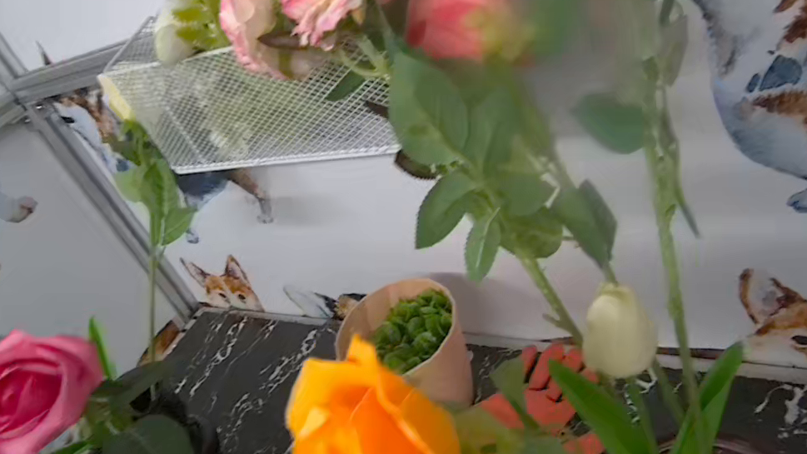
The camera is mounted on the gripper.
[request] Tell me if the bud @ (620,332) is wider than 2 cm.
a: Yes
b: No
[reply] a: Yes
